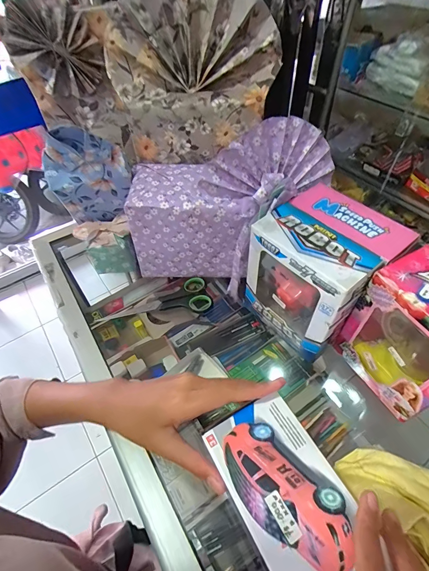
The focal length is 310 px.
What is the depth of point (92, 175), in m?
0.395
